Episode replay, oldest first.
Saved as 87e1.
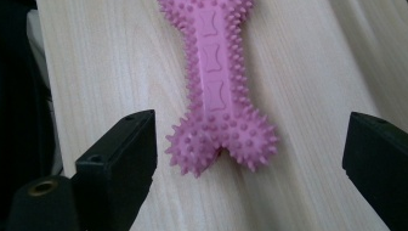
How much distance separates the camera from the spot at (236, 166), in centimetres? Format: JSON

{"estimate_cm": 15}

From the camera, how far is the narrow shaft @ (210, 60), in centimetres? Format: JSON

{"estimate_cm": 14}

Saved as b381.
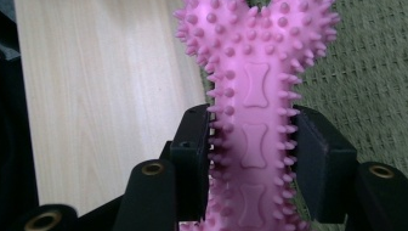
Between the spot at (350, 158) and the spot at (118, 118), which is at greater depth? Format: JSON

{"estimate": "spot at (118, 118)"}

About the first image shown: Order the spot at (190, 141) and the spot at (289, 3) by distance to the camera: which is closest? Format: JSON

{"estimate": "spot at (190, 141)"}

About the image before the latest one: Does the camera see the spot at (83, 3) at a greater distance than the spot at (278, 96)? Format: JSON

{"estimate": true}

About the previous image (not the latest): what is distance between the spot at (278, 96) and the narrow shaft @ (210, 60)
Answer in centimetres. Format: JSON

{"estimate_cm": 5}

